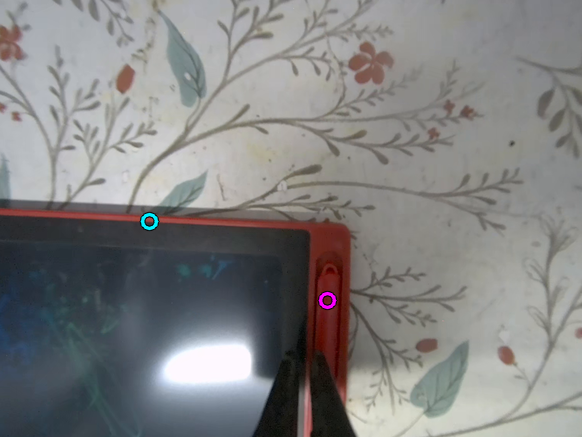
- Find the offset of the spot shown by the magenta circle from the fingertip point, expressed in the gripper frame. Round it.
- 1 cm right / 2 cm up / 1 cm forward
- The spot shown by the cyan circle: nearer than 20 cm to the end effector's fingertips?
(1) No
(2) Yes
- 2
